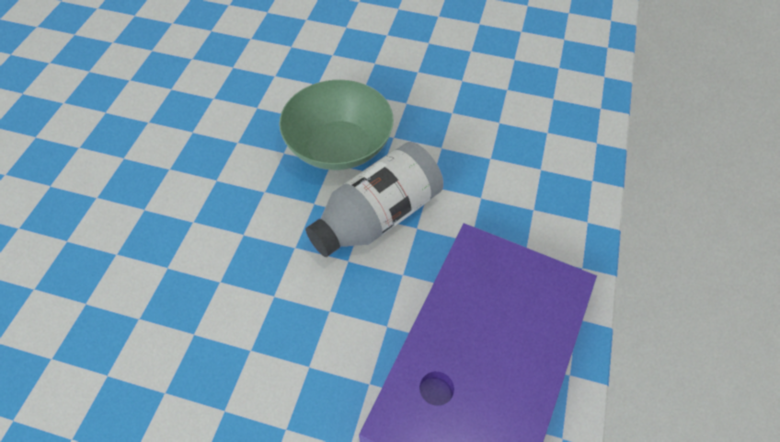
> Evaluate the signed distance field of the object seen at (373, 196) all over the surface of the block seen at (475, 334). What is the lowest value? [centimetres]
3.7
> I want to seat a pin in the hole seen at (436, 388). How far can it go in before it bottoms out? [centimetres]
1.4
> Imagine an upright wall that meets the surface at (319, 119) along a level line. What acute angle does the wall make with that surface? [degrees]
44
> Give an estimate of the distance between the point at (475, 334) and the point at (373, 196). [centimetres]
13.5
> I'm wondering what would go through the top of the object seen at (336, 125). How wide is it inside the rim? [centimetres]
10.2
